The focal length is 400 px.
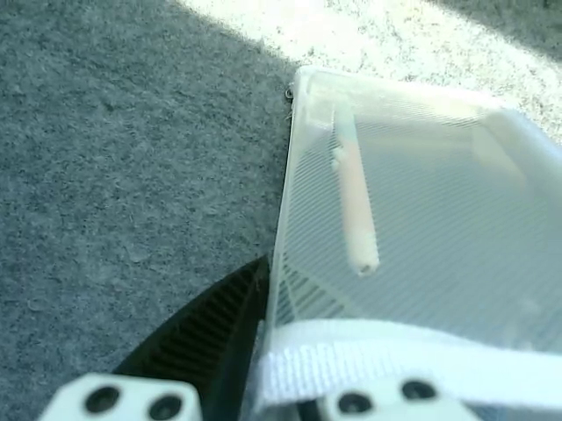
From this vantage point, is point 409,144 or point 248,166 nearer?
point 409,144

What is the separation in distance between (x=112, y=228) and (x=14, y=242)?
0.06 m

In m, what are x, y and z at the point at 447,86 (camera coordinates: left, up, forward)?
(-0.109, 0.081, 0.262)

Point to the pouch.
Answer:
[421, 220]

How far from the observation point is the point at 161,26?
0.791 ft

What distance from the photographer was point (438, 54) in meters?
0.26

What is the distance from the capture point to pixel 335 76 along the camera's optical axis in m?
0.24

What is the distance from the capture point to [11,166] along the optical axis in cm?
23.6

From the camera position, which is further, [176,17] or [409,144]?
[176,17]

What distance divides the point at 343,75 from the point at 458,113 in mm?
72

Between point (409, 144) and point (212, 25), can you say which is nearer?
point (409, 144)

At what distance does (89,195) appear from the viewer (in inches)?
9.53

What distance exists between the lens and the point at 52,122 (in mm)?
237

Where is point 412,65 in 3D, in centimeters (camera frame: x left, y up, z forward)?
(-8.6, 9.4, 26.0)

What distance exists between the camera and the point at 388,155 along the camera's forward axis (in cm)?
20.0

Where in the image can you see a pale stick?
(355,202)

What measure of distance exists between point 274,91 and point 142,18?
0.09 m

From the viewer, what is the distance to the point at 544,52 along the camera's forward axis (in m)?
0.27
